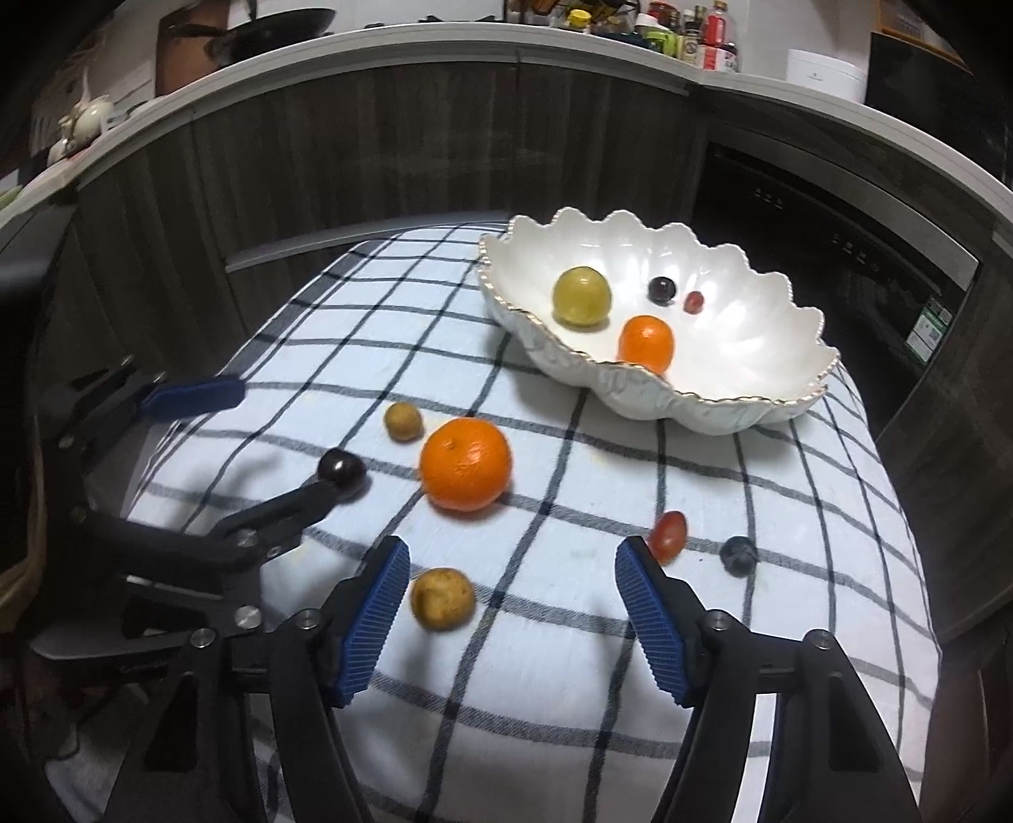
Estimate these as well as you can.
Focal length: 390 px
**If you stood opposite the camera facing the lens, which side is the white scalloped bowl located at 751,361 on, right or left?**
Left

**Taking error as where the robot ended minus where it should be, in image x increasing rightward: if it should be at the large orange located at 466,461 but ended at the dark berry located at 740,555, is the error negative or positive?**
Positive

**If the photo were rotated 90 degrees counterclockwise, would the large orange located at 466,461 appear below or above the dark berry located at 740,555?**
Below

